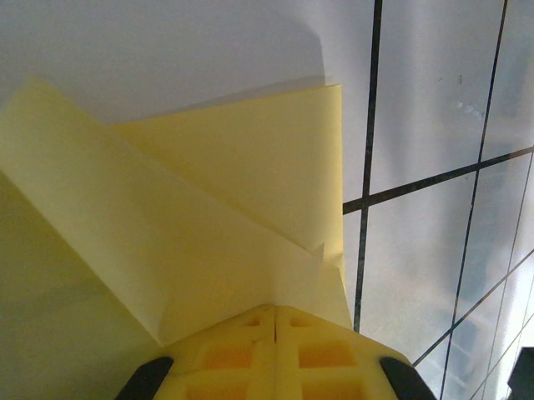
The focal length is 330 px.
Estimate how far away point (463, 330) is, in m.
0.216
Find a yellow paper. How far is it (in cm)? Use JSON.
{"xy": [186, 262], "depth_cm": 7.3}
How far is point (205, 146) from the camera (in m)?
0.070
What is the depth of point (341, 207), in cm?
10.5
